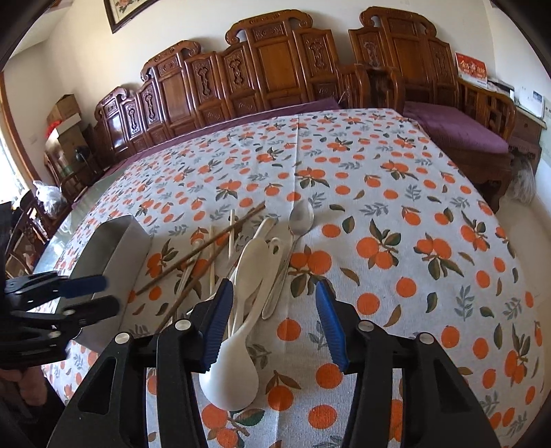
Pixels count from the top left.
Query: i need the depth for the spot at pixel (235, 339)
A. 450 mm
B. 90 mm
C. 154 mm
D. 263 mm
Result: C. 154 mm
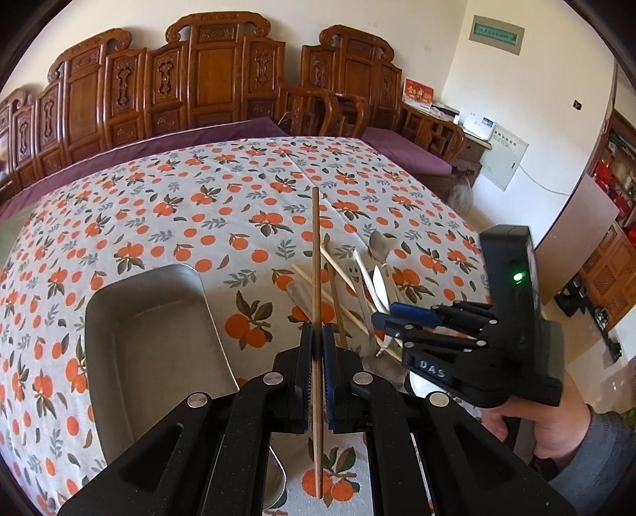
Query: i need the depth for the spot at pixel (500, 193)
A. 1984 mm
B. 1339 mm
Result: B. 1339 mm
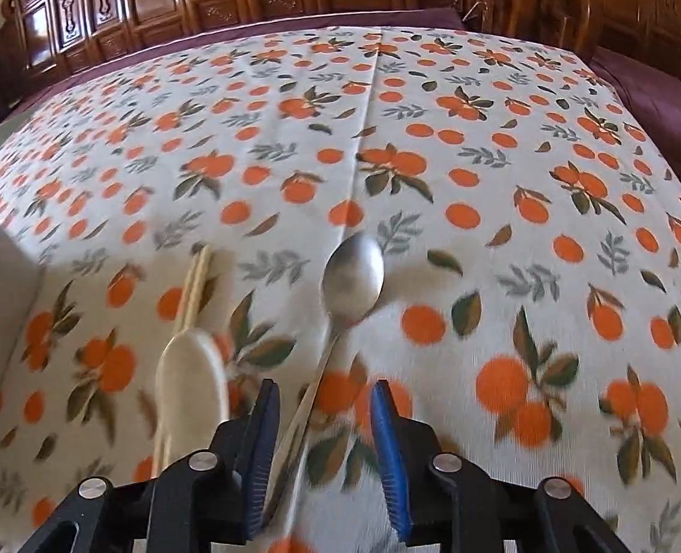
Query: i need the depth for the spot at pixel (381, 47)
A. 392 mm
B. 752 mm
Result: A. 392 mm
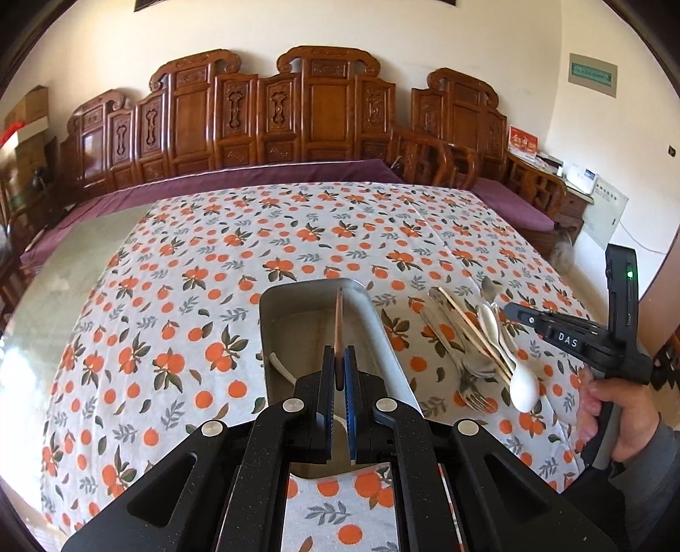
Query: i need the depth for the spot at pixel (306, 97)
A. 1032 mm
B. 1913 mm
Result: A. 1032 mm
